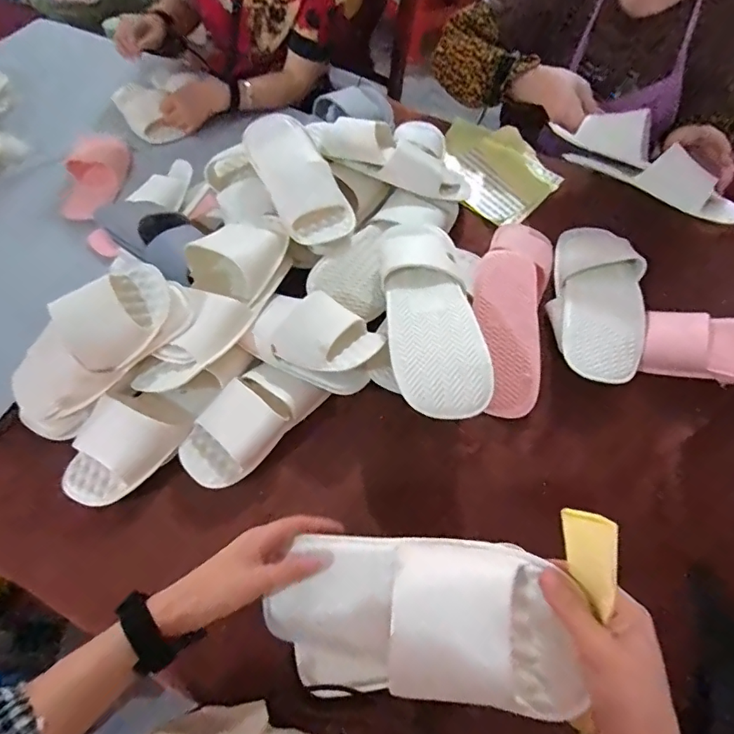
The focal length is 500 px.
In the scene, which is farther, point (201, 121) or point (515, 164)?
point (201, 121)

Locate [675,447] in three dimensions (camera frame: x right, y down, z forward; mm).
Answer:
(404, 105, 660)

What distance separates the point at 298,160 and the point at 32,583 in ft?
2.105

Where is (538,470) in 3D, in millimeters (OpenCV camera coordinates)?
(221, 134, 650)

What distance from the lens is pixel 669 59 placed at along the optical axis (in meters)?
0.873

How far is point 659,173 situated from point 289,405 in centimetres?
62.5

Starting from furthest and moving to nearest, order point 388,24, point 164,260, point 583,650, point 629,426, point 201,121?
point 388,24 > point 201,121 > point 164,260 > point 629,426 > point 583,650

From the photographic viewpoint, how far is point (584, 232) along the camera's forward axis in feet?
2.653

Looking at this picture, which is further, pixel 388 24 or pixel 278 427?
pixel 388 24

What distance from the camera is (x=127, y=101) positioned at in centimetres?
107.5

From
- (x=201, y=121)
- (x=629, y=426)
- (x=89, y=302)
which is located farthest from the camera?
(x=201, y=121)

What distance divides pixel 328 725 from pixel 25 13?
1772mm

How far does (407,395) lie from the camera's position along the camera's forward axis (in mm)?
587

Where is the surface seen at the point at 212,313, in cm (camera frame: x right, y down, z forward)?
(-19.5, -6.7, 63.5)

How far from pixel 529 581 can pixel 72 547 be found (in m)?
0.543

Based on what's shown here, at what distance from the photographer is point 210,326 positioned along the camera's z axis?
2.090 feet

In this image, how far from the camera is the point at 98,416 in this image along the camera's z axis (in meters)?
0.610

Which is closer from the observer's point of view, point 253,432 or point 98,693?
point 98,693

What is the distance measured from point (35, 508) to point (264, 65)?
1025 mm

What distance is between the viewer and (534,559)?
381 millimetres

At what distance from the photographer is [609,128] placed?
0.749 metres

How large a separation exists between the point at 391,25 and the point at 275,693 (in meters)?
1.605

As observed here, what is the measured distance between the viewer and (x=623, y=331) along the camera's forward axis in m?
0.680
